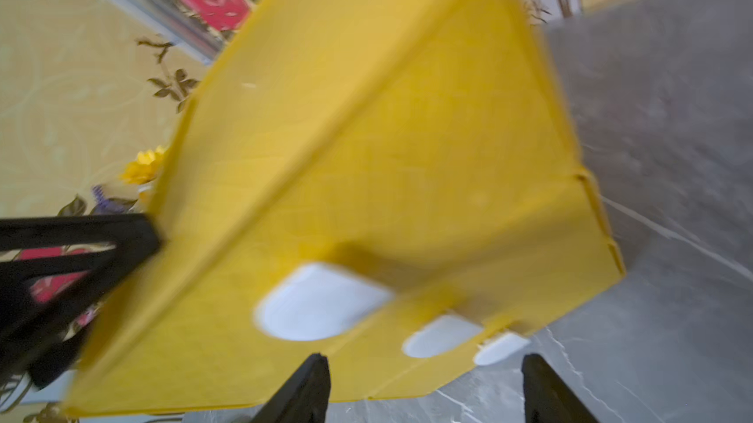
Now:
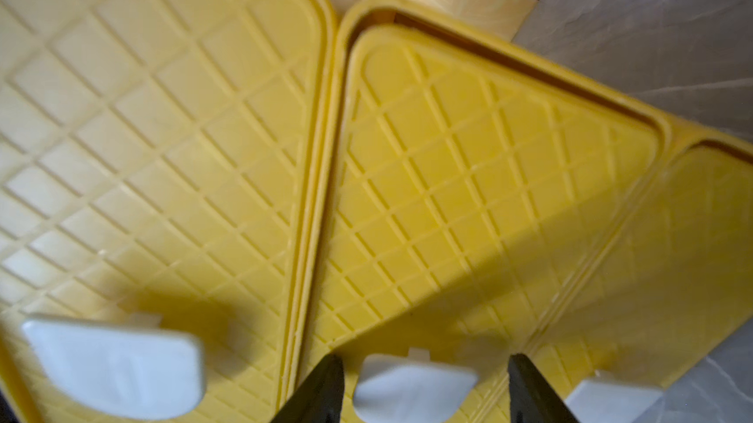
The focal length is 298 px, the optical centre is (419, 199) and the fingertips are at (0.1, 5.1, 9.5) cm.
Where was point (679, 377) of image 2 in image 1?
[532, 334]
